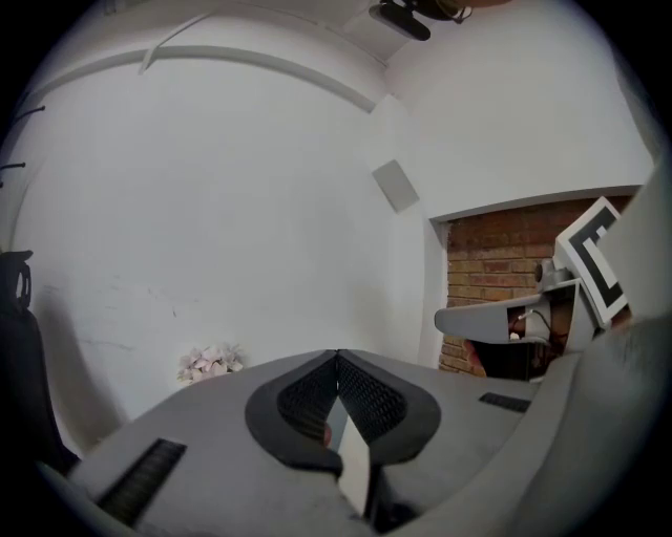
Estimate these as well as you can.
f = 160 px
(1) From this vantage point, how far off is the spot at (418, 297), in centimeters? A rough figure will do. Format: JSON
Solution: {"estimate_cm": 65}
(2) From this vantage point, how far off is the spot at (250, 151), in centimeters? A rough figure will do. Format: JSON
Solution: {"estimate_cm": 44}
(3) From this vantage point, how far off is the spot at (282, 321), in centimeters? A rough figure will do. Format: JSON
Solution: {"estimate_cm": 48}
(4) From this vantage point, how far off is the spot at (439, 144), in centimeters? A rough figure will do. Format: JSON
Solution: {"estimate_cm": 59}
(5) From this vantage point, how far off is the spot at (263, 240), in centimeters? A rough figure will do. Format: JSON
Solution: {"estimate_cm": 46}
